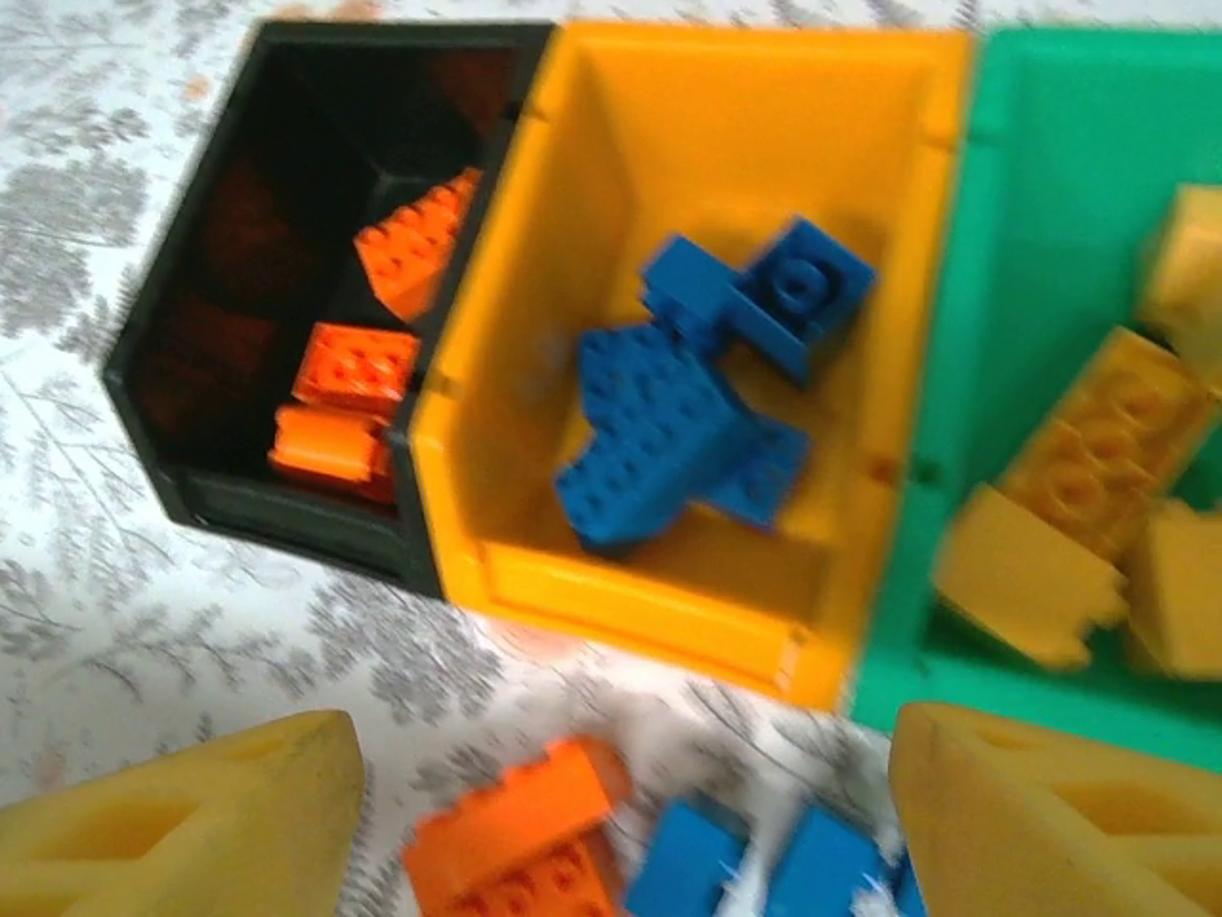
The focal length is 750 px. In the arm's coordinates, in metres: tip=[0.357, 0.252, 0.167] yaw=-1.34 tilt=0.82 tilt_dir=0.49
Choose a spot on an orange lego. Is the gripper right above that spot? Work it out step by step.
Orange lego: pixel (548, 801)
Going straight down, the gripper lands at: (750, 729)
Gap right in the picture ≈ -0.055 m
Gap up in the picture ≈ -0.018 m
Picture right, in the arm's axes = (cos(yaw), sin(yaw)) = (cos(-1.34), sin(-1.34)) = (0.229, -0.973)
Picture up, in the arm's axes = (-sin(yaw), cos(yaw)) = (0.973, 0.229)
Move = gap right * picture right + gap up * picture up = -0.055 * (0.229, -0.973) + (-0.018) * (0.973, 0.229) = (-0.030, 0.049) m
Target = tip + move = (0.357, 0.252) + (-0.030, 0.049) = (0.327, 0.301) m
Distance to move = sqrt((-0.030)^2 + 0.049^2) = 0.057 m
Lined up (within 0.02 m)? 0.057 >= 0.02, so no
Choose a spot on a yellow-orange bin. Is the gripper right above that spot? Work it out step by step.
Yellow-orange bin: pixel (711, 134)
Going straight down, the gripper lands at: (750, 729)
Gap right in the picture ≈ 0.007 m, ignoring height (the point only appears left of the landing spot because of the viewpoint)
Gap up in the picture ≈ 0.183 m
Picture right, in the arm's axes = (cos(yaw), sin(yaw)) = (cos(-1.34), sin(-1.34)) = (0.229, -0.973)
Picture up, in the arm's axes = (-sin(yaw), cos(yaw)) = (0.973, 0.229)
Move = gap right * picture right + gap up * picture up = 0.007 * (0.229, -0.973) + 0.183 * (0.973, 0.229) = (0.180, 0.035) m
Target = tip + move = (0.357, 0.252) + (0.180, 0.035) = (0.537, 0.287) m
Distance to move = sqrt(0.180^2 + 0.035^2) = 0.183 m
Lined up (within 0.02 m)? 0.183 >= 0.02, so no
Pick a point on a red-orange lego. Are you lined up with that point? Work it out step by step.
Red-orange lego: pixel (354, 367)
Going straight down, the gripper lands at: (750, 729)
Gap right in the picture ≈ -0.140 m
Gap up in the picture ≈ 0.135 m
Picture right, in the arm's axes = (cos(yaw), sin(yaw)) = (cos(-1.34), sin(-1.34)) = (0.229, -0.973)
Picture up, in the arm's axes = (-sin(yaw), cos(yaw)) = (0.973, 0.229)
Move = gap right * picture right + gap up * picture up = -0.140 * (0.229, -0.973) + 0.135 * (0.973, 0.229) = (0.099, 0.167) m
Target = tip + move = (0.357, 0.252) + (0.099, 0.167) = (0.456, 0.419) m
Distance to move = sqrt(0.099^2 + 0.167^2) = 0.194 m
Lined up (within 0.02 m)? 0.194 >= 0.02, so no
